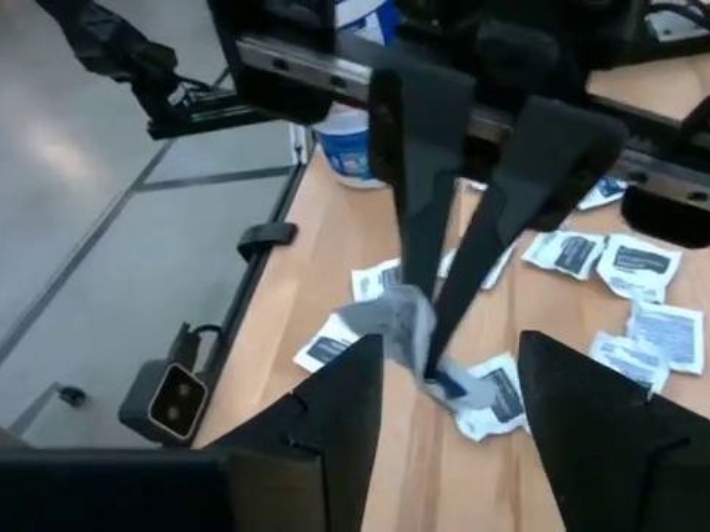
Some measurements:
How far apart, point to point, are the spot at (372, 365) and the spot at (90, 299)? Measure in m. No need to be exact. 2.03 m
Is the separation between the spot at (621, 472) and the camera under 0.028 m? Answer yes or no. no
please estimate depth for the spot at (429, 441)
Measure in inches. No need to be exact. 12 in
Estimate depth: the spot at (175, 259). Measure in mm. 1875 mm
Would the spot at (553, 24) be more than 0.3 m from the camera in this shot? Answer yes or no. no
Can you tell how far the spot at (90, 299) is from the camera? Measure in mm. 1864 mm
